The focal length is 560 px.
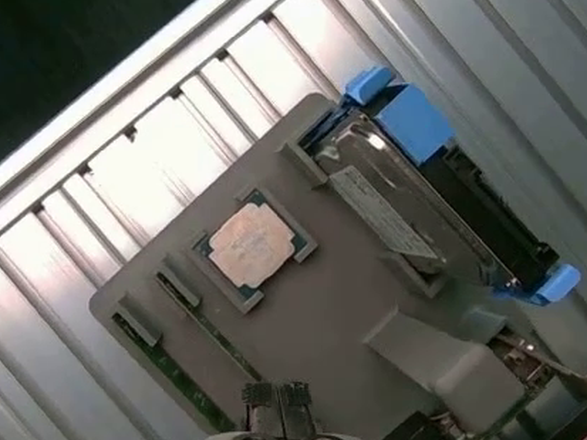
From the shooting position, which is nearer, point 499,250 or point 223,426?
point 499,250

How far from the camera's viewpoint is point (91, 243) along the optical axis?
35.9 centimetres

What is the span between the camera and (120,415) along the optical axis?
35.9 cm

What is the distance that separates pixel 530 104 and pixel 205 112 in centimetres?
22.0

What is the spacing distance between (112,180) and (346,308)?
0.571ft

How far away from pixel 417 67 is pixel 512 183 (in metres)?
0.102

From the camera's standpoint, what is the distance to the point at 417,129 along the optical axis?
0.722 feet

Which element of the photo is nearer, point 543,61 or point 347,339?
point 347,339

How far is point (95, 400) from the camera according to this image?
357 millimetres

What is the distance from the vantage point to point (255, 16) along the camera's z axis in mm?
372

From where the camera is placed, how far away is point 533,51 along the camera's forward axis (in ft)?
1.297

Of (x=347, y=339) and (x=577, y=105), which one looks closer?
(x=347, y=339)

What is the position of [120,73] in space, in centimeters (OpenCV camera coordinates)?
(-11.4, -9.7, 36.1)

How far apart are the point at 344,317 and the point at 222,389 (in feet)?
0.301

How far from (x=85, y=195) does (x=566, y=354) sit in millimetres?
341

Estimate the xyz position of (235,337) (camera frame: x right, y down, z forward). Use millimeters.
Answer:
(-38, 76, 359)

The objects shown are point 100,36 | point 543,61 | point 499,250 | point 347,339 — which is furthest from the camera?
point 100,36

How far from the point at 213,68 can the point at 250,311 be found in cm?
16.2

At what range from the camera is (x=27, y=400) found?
35.2 centimetres

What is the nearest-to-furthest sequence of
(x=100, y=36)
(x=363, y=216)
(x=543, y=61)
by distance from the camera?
(x=363, y=216), (x=543, y=61), (x=100, y=36)

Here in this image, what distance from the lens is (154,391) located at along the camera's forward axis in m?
0.360

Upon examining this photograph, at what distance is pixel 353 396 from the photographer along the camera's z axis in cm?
36.6

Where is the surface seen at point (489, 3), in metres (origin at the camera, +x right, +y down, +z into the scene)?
(0.132, -0.147, 0.393)
